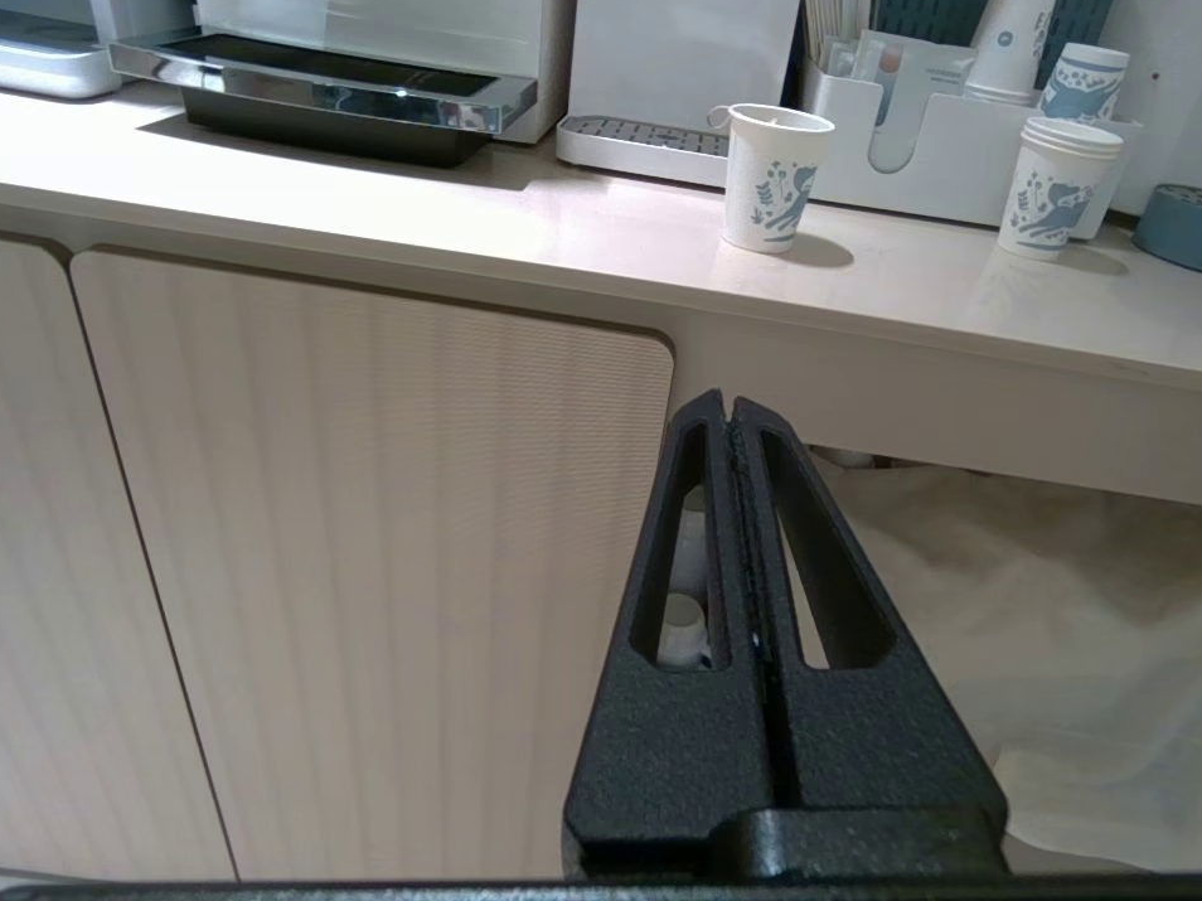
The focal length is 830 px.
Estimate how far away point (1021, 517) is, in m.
0.842
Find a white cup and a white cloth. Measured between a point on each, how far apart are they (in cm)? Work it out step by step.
White cup: pixel (776, 134), depth: about 54.0 cm
White cloth: pixel (1145, 631), depth: about 79.3 cm
Difference in the image plane: about 54.7 cm
Depth difference = 79.3 - 54.0 = 25.3 cm
Distance = sqrt(difference in the image plane^2 + depth difference^2) = sqrt(54.7^2 + 25.3^2) = 60.3 cm
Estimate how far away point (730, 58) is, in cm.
73.0
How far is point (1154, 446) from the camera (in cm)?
56.6
